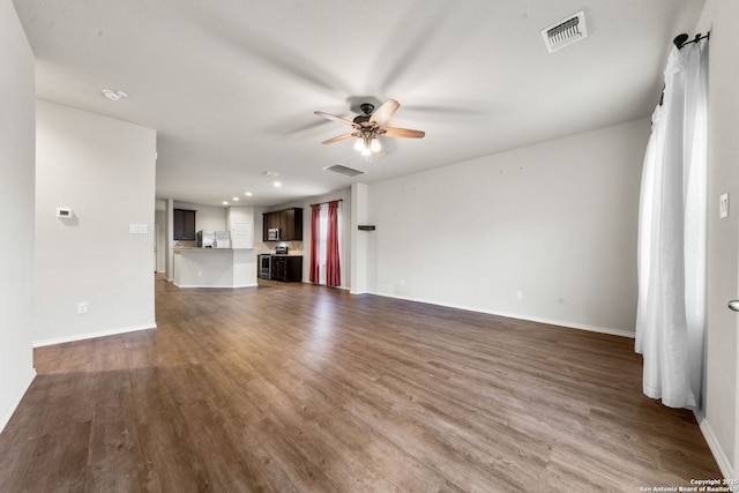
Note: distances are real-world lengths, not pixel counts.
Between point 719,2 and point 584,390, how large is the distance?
98.8 inches

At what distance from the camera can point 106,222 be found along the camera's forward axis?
3217 mm

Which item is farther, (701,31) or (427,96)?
(427,96)

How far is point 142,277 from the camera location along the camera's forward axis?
3.45 m

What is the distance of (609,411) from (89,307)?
196 inches

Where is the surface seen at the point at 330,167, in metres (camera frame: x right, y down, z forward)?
(-0.74, -1.51, 5.29)

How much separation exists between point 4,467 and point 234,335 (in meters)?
2.02

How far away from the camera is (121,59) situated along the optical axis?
2215 mm

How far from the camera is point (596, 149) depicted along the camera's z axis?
3.56 metres

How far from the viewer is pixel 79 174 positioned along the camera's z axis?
3.06m

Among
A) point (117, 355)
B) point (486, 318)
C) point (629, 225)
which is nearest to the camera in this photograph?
point (117, 355)

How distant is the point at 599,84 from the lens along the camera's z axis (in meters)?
2.57

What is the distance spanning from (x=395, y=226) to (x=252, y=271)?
166 inches

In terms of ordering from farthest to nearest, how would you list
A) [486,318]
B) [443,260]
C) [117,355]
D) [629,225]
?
[443,260], [486,318], [629,225], [117,355]

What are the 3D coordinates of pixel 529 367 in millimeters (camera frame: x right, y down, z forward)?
(1457, 1104, 2506)

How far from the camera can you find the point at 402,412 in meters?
1.81

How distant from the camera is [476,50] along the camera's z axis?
6.88 ft

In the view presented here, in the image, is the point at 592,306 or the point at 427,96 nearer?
the point at 427,96

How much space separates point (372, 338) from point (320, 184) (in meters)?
4.47

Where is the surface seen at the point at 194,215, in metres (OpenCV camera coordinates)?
(-6.14, -1.09, 9.65)

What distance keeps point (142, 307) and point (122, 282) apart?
1.27 feet

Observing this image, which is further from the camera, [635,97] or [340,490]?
[635,97]

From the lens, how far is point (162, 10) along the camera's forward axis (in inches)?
69.8
